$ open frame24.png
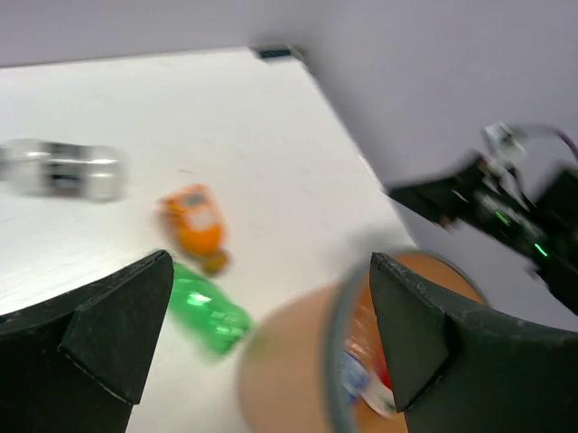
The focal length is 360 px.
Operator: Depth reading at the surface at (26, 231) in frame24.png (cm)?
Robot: 41.6 centimetres
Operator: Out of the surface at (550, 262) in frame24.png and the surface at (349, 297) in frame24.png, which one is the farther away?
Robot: The surface at (550, 262) in frame24.png
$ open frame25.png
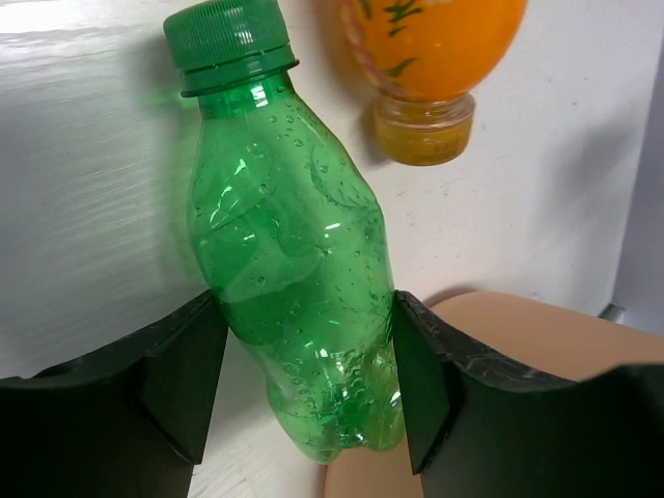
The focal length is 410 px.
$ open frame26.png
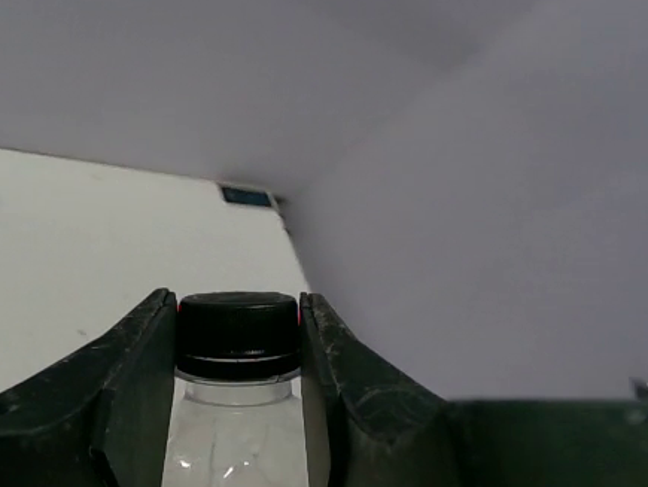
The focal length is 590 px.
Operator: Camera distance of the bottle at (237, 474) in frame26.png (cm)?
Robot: 12.6 centimetres
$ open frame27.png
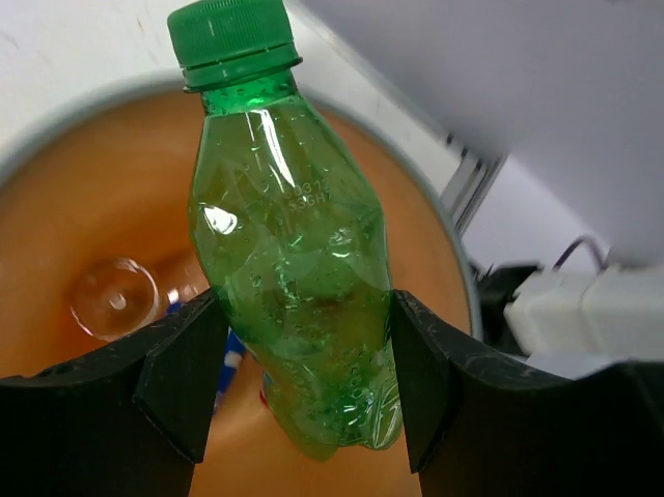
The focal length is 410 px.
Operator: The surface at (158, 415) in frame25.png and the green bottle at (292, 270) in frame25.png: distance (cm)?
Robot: 4.6 centimetres
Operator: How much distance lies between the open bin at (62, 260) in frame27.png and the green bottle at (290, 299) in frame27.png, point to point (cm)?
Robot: 18.8 centimetres
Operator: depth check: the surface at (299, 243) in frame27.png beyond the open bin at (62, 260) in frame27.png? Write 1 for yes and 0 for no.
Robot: 0
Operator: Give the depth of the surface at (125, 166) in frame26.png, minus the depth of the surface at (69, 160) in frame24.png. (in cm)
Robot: 30.4 centimetres
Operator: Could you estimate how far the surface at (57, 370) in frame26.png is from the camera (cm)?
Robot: 9.0 centimetres
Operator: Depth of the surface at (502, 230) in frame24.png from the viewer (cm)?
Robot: 43.5 centimetres
